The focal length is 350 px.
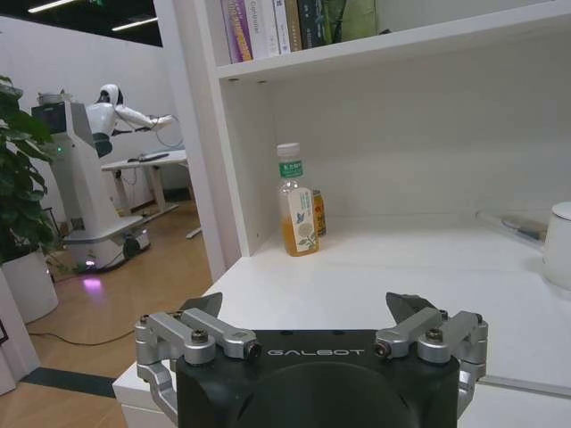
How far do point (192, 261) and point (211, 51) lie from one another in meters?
2.302

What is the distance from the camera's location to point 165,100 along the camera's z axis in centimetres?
490.7

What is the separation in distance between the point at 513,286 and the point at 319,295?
245 millimetres

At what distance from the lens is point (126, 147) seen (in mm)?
4085

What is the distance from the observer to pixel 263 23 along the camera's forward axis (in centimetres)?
58.8

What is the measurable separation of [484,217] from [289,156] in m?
0.408

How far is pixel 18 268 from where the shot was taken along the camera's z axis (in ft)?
6.713

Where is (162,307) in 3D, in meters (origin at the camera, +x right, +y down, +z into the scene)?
(-0.741, 0.526, 2.090)

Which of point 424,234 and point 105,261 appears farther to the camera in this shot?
point 105,261

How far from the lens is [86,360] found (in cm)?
169.4

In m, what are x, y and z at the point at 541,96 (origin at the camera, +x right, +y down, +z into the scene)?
(0.477, -0.230, 0.654)

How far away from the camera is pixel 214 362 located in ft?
0.431

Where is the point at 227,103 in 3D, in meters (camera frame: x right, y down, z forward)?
(-0.104, -0.201, 0.611)

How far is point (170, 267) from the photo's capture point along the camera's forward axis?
8.708ft

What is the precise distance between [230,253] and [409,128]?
571 mm

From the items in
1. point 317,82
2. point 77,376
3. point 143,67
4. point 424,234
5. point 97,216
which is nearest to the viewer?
point 424,234

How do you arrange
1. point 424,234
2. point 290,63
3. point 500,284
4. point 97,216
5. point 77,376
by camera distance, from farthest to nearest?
point 97,216
point 77,376
point 424,234
point 290,63
point 500,284

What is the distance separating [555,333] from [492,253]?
8.90 inches

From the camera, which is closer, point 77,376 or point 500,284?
point 500,284

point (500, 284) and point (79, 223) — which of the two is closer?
point (500, 284)

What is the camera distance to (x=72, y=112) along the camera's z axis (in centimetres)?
248.2

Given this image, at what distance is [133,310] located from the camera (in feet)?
6.897

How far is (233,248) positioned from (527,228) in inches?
27.14
